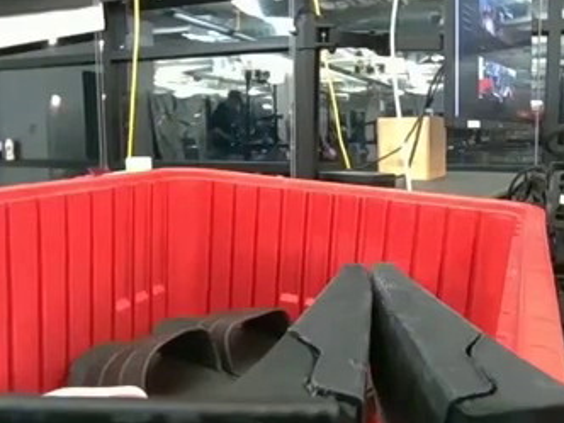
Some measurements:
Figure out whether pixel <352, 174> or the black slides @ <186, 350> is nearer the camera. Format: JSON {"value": "black slides @ <186, 350>"}
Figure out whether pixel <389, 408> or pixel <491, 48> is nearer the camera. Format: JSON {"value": "pixel <389, 408>"}
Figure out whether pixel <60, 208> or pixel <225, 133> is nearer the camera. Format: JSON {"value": "pixel <60, 208>"}
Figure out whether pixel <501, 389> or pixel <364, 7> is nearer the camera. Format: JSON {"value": "pixel <501, 389>"}
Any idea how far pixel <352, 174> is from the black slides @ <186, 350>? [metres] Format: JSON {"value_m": 0.823}
